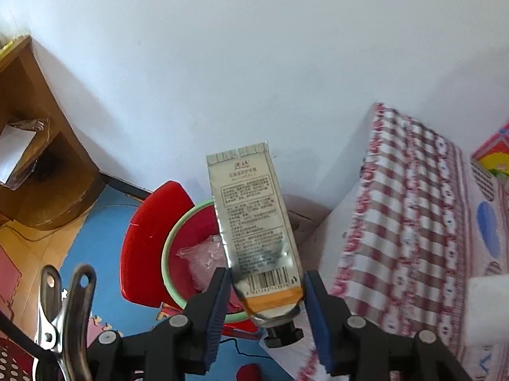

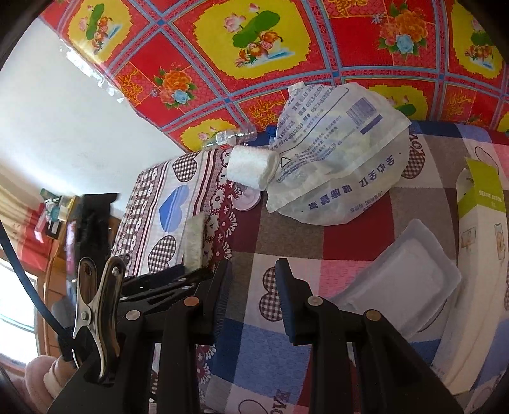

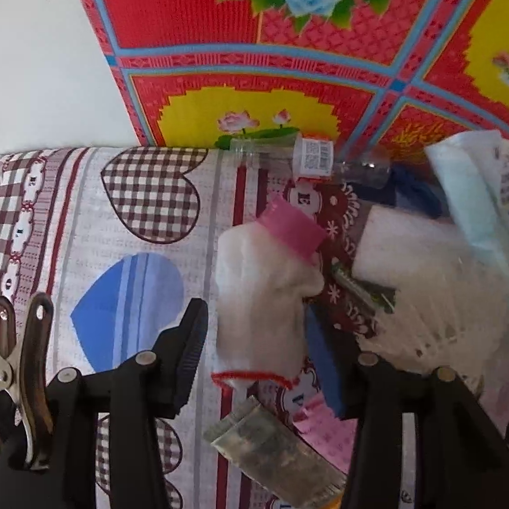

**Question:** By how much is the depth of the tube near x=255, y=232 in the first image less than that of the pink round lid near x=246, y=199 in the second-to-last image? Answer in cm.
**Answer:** 11.4

